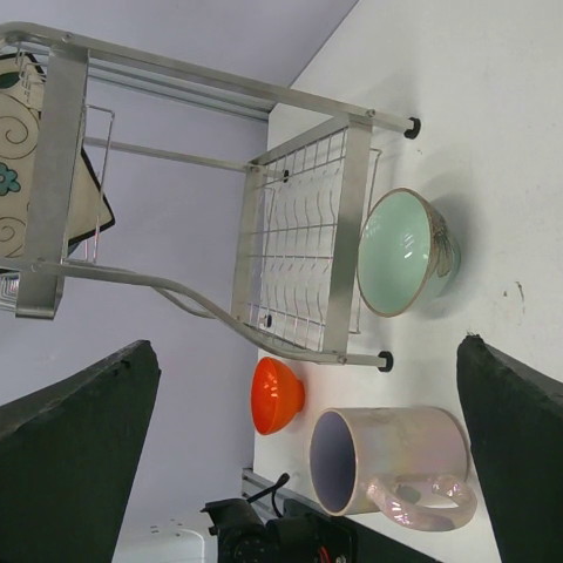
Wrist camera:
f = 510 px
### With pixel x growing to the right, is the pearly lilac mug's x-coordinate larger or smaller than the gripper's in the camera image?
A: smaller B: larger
B

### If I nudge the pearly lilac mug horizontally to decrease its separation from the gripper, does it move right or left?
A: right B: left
B

